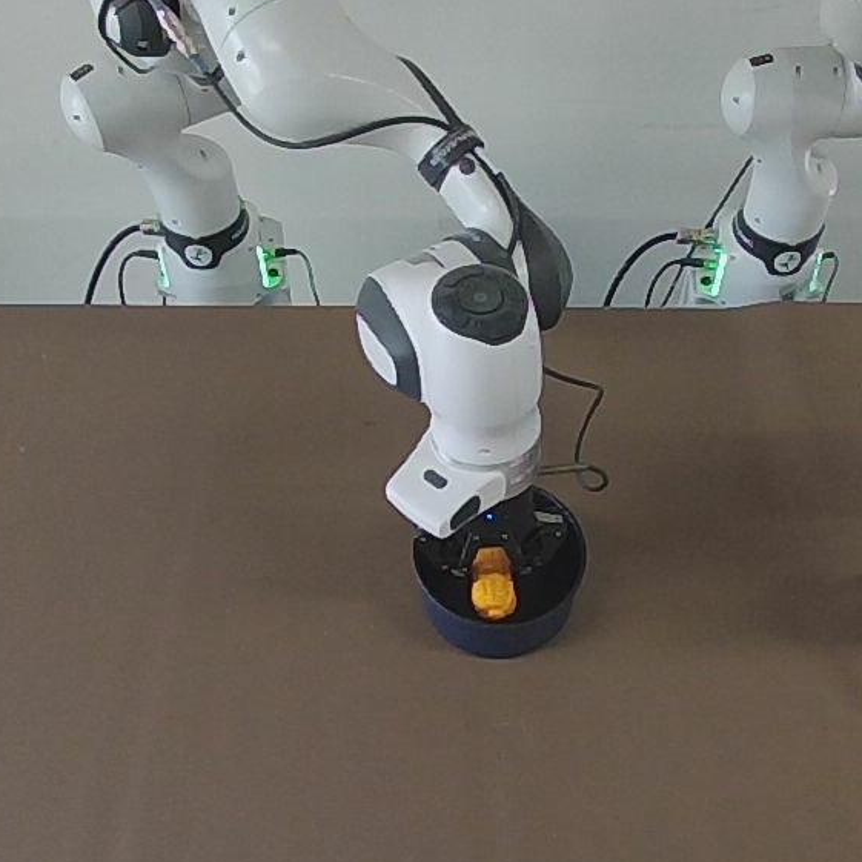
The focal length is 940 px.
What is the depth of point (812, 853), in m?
0.84
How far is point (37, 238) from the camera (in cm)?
193.7
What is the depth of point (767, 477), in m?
1.09
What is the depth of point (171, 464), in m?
1.08
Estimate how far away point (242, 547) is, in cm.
102.1
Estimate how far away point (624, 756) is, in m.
0.89
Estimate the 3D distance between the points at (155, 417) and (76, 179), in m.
0.94
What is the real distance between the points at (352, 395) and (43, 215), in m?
1.12
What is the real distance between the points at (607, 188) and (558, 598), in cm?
113.3
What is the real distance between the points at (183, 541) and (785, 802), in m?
0.66
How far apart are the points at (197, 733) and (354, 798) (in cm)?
16.5
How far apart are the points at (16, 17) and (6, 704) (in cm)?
121.8
